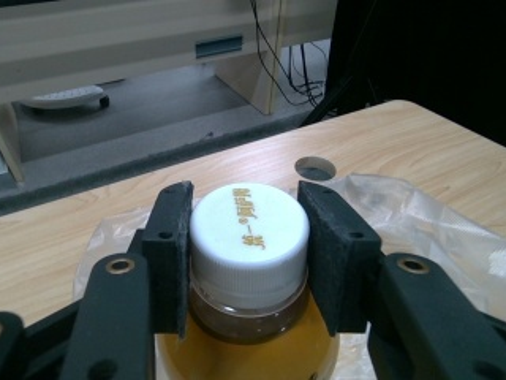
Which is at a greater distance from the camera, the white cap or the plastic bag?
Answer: The plastic bag
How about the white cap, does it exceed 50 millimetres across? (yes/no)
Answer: No
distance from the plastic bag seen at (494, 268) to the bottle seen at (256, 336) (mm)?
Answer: 230 millimetres
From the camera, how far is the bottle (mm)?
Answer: 85 millimetres
